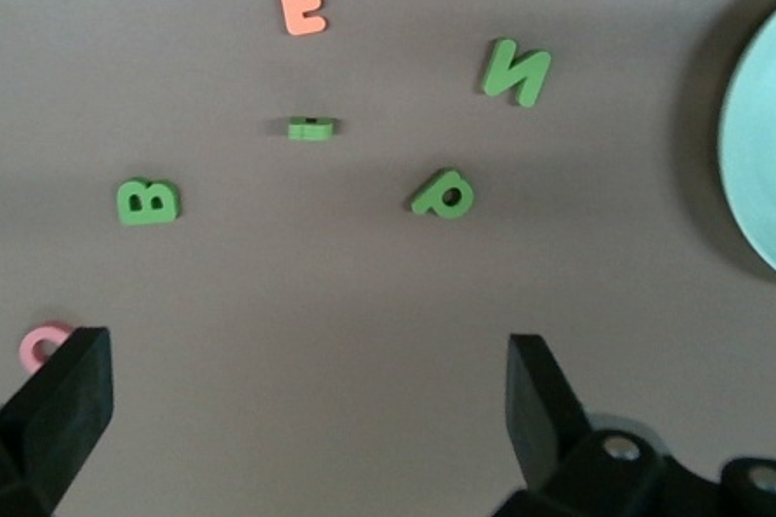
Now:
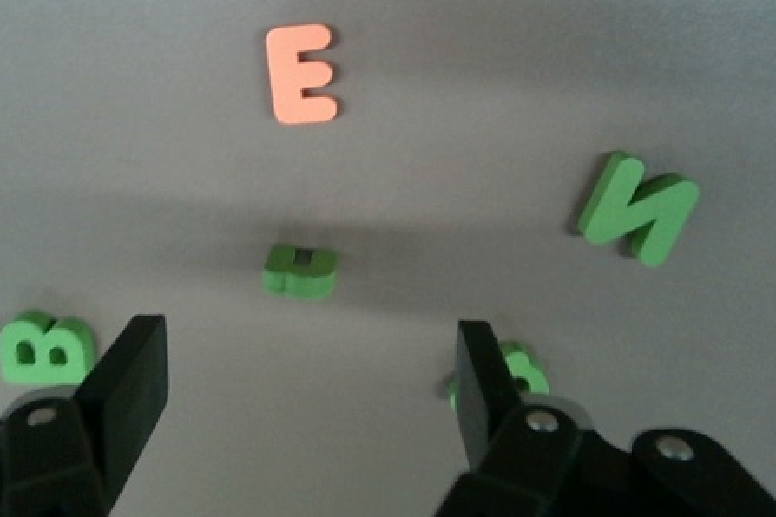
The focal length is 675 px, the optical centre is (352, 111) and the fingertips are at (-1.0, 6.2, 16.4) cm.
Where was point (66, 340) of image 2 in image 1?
[162, 191]
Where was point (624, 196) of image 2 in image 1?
[505, 64]
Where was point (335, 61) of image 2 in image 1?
out of view
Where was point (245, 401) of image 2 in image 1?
[280, 225]
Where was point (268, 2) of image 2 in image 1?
out of view
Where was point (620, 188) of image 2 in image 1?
[502, 59]
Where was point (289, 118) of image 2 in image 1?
[297, 32]
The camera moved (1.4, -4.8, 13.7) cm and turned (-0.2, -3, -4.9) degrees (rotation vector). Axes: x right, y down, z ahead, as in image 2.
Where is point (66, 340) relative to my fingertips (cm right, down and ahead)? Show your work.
In image 1: (162, 191)
Lens distortion: small
With the camera's turn undone = (162, 191) rotated by (0.2, 3, 4.9) degrees = (194, 173)
Parallax in y = 173 - 340 = -167 px
Pixels from centre = 173 - 111 = 62 px
Depth = (focal length × move down - pixels from centre × move ahead) / parallax = (675 × (-4.8) - 62 × 13.7) / (-167) = (-3240 - 849.4) / (-167) = -4089.4 / (-167) = 24.5 cm
Right of the camera = (x - centre x) × depth / focal length = (66 - 352) × 24.5 / 675 = -10.4 cm
Down from the camera = (y - centre y) × depth / focal length = (340 - 111) × 24.5 / 675 = 8.3 cm
From the fingertips = (right, down, depth) - fingertips = (-10.4, 8.3, 24.5) - (-1.0, 6.2, 16.4) = (-9.4, 2.1, 8.1) cm
Between the fingers? no
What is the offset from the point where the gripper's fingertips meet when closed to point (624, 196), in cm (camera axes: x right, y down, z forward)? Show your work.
In image 1: (505, 64)
Lens distortion: small
With the camera's turn undone = (505, 64) rotated by (0.2, 3, 4.9) degrees = (546, 76)
Parallax in y = 76 - 196 = -120 px
Pixels from centre = 76 - 111 = -35 px
Depth = (focal length × move down - pixels from centre × move ahead) / parallax = (675 × (-4.8) - (-35) × 13.7) / (-120) = (-3240 - (-479.5)) / (-120) = -2760.5 / (-120) = 23.0 cm
Right of the camera = (x - centre x) × depth / focal length = (624 - 352) × 23.0 / 675 = 9.3 cm
Down from the camera = (y - centre y) × depth / focal length = (196 - 111) × 23.0 / 675 = 2.9 cm
From the fingertips = (right, down, depth) - fingertips = (9.3, 2.9, 23.0) - (-1.0, 6.2, 16.4) = (10.3, -3.3, 6.6) cm
Between the fingers? no
